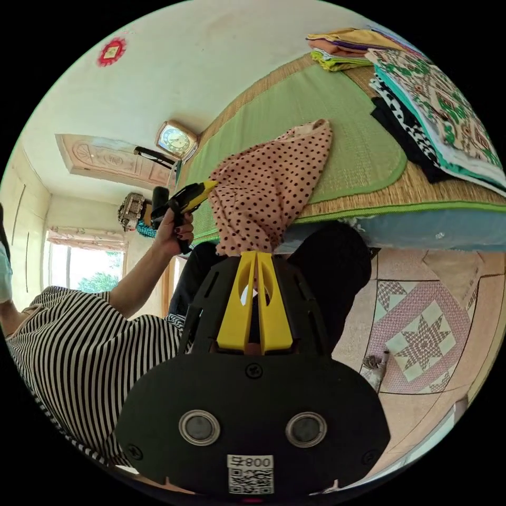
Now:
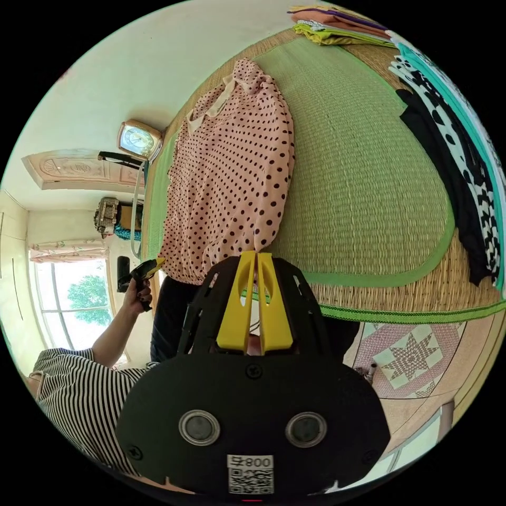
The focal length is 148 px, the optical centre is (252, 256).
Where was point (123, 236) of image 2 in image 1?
[144, 233]
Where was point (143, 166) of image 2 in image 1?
[175, 165]
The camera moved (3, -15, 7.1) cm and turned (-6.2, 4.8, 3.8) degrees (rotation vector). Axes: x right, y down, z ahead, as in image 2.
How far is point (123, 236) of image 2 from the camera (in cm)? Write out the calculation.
Same point in image 1: (144, 233)
Lens distortion: too large to triangulate
Depth by eye: about 167.7 cm
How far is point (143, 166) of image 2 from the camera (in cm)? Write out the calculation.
Same point in image 1: (175, 165)
Lens distortion: too large to triangulate
Depth by eye: about 77.9 cm
